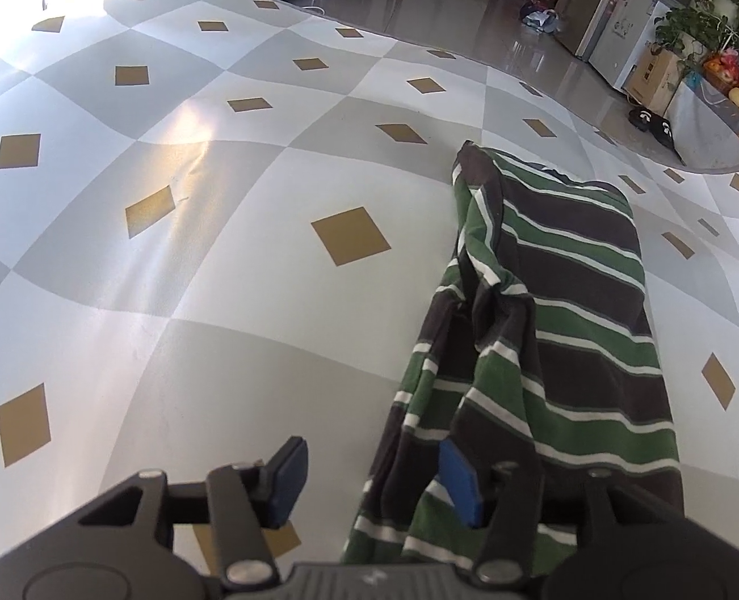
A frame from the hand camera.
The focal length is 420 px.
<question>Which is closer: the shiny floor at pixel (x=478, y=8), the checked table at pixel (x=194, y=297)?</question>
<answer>the checked table</answer>
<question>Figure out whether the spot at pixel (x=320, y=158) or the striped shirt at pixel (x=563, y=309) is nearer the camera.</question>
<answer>the striped shirt at pixel (x=563, y=309)</answer>
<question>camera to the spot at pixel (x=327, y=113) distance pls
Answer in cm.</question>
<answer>about 43.0 cm</answer>
